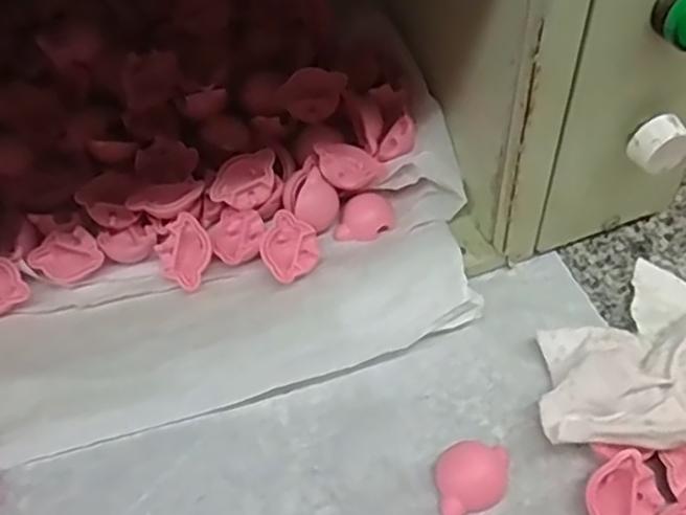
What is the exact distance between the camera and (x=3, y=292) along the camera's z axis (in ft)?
1.150

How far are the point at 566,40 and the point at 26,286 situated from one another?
0.888ft

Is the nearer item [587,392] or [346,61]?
[587,392]

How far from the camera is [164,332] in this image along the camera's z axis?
34.3 centimetres

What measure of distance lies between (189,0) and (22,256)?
0.591 feet

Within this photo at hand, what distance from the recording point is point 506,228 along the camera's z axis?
352mm

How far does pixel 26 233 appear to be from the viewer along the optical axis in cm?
36.2

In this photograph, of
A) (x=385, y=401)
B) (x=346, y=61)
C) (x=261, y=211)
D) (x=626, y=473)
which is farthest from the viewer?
(x=346, y=61)

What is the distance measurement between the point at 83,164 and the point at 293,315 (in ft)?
0.468

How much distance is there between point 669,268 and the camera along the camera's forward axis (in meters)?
0.375

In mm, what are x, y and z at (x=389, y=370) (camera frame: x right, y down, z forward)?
(22, 54, 344)

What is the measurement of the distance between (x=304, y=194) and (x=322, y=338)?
7.5 centimetres

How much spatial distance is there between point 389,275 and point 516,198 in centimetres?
7.2

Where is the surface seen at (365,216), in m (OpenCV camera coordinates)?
(0.012, -0.022, 0.373)

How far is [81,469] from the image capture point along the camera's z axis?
31.7 cm

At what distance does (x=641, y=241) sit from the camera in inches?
15.22

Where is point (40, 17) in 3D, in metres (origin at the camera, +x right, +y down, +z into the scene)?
(-0.180, -0.143, 0.425)

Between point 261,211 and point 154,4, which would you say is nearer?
point 261,211

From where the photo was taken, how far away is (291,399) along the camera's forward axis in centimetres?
33.4

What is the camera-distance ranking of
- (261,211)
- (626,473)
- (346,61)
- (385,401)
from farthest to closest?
(346,61) > (261,211) > (385,401) > (626,473)

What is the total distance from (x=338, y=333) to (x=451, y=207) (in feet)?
0.302

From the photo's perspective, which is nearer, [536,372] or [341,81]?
[536,372]

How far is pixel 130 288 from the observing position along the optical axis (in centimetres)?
36.2
